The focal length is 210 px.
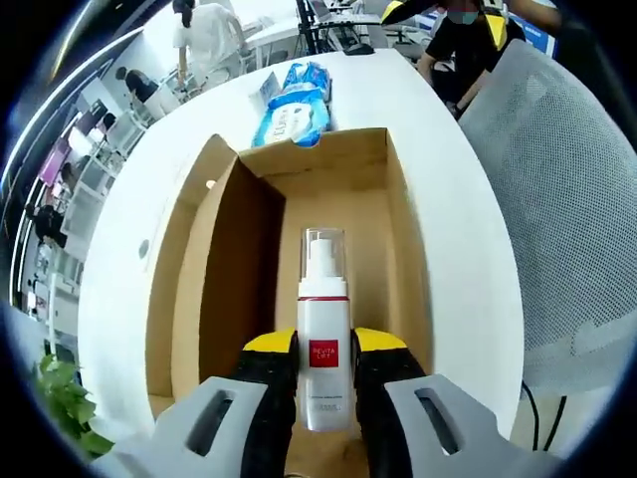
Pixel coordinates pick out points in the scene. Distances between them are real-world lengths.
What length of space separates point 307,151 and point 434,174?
169 millimetres

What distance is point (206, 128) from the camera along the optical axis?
0.424 meters

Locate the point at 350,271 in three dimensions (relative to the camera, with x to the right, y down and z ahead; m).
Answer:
(0.025, 0.036, 0.212)

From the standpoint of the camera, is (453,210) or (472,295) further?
(453,210)

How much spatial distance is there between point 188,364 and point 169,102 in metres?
4.136

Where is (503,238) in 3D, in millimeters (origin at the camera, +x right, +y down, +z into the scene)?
(216, 2, 190)

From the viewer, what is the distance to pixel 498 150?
22.0 centimetres

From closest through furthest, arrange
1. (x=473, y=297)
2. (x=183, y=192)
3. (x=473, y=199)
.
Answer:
(x=473, y=297) < (x=473, y=199) < (x=183, y=192)

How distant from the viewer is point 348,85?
37.5 centimetres

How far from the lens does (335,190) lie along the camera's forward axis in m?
0.250

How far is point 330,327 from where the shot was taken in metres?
0.099

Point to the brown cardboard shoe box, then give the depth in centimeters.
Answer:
(299, 199), 26.0 centimeters

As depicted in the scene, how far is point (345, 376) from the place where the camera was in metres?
0.088

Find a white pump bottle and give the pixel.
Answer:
(323, 339)

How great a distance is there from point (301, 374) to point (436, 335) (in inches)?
5.78

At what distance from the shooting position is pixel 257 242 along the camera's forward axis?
0.702 ft

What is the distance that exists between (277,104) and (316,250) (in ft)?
1.092

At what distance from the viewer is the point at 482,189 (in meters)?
0.220

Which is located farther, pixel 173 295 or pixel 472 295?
pixel 173 295
